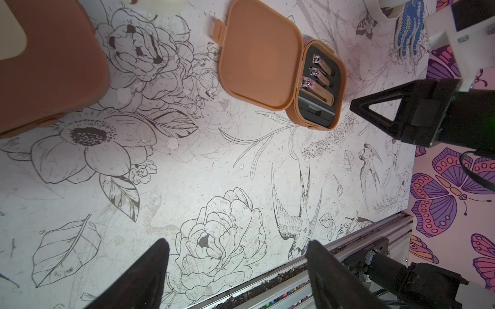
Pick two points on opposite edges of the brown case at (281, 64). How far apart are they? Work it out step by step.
Physical size ≈ 11.7 cm
Endpoints: (255, 104), (301, 34)
Apparent size = √((301 - 255)² + (104 - 34)²) = 84 px
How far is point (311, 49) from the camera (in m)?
0.247
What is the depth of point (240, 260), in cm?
23.6
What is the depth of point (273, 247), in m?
0.265
